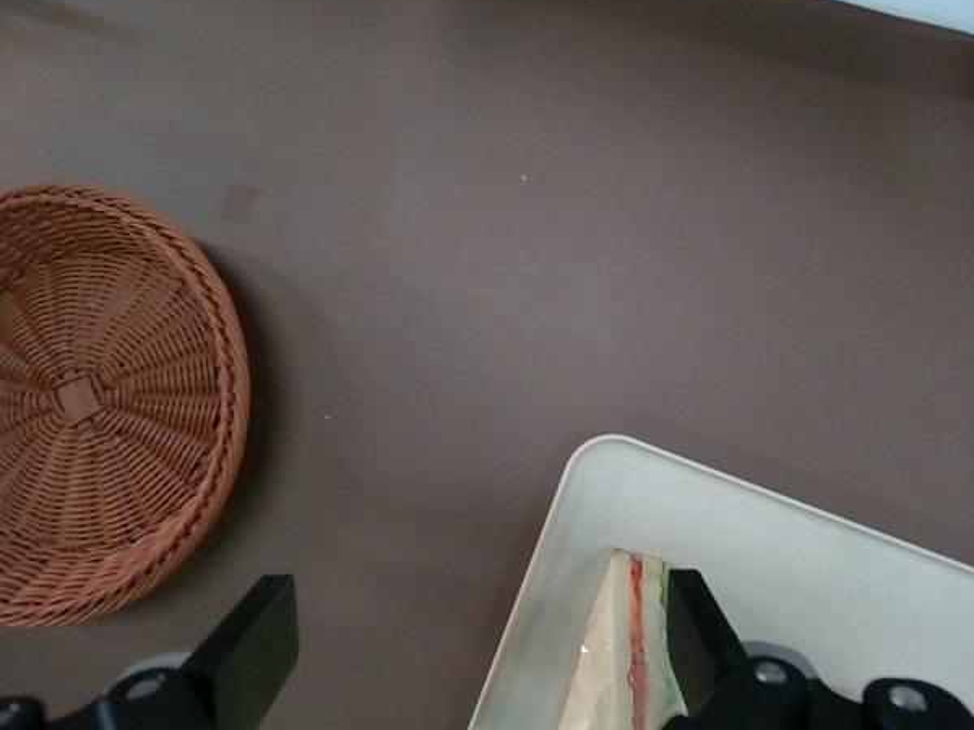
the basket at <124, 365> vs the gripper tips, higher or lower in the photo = higher
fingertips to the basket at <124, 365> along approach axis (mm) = 297
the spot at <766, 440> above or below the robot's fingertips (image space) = above
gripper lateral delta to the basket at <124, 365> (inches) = left by 11.0
